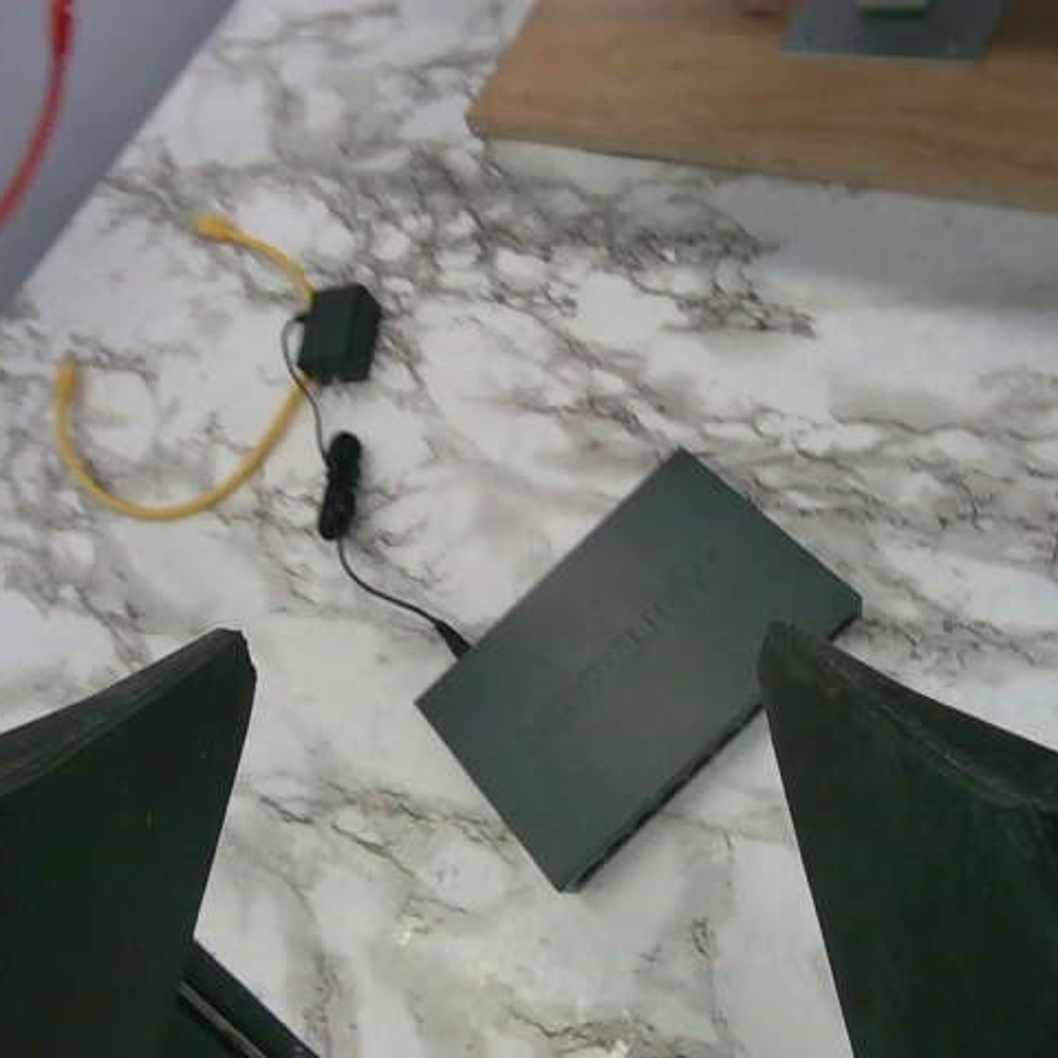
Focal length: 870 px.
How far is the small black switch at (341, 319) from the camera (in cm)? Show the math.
Actual size ≈ 5.2 cm
Edge pixels: (334, 379), (345, 287)
Size in the image = √((345 − 334)² + (379 − 287)²) = 93 px
Distance = focal length × actual size / size in the image = 870 × 5.2 / 93 = 48.6 cm
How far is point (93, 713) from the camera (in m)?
0.103
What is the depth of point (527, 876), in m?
0.349
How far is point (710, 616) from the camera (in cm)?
33.8
